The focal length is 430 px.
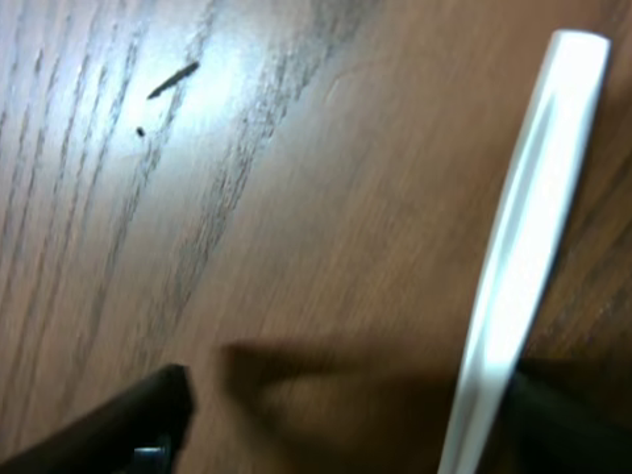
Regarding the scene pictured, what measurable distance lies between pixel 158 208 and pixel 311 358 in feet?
0.16

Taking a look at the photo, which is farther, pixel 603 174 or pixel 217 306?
pixel 217 306

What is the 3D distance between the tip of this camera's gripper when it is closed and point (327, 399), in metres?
0.01

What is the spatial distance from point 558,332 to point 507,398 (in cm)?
1.8

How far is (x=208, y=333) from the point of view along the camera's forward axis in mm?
106

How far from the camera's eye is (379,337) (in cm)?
9.8

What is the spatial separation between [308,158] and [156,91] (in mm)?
36

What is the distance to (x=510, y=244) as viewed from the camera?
0.284ft

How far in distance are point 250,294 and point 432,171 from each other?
5.0cm

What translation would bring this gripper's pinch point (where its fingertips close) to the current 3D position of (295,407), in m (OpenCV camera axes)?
(-0.010, 0.009, 0.012)

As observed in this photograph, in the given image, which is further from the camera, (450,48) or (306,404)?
(306,404)

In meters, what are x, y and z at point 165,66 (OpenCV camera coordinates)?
(-0.032, -0.036, 0.092)

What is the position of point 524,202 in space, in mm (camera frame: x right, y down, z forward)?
(42, -7, 84)

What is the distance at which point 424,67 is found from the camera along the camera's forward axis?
0.270 ft

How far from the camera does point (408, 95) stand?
0.08m

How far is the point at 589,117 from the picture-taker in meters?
0.08

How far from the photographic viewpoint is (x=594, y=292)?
0.282ft

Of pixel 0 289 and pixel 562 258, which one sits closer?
pixel 562 258

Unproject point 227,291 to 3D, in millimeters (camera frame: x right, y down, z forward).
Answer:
(-21, 13, 103)

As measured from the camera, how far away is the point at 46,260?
11.0 cm

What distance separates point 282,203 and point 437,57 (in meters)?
0.04

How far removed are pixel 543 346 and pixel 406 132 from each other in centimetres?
5.6

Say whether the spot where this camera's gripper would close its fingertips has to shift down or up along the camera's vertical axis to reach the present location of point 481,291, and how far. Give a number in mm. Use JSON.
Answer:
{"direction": "up", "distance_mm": 22}

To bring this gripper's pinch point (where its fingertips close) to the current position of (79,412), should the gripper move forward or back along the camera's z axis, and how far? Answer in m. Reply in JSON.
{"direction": "forward", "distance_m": 0.025}

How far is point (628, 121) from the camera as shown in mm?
77
